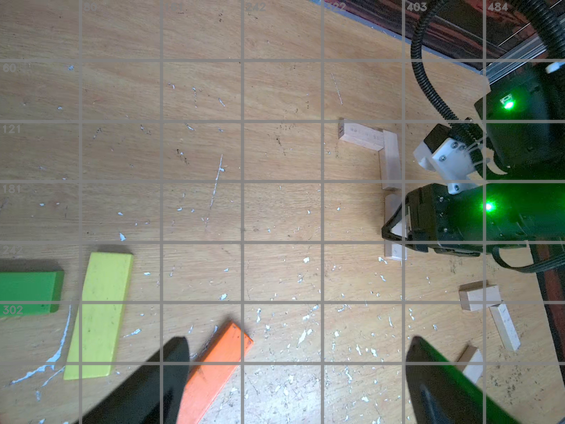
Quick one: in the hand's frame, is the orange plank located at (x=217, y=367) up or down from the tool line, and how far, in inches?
down 5.1 inches
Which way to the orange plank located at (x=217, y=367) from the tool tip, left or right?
left
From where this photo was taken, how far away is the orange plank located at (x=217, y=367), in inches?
8.6 inches
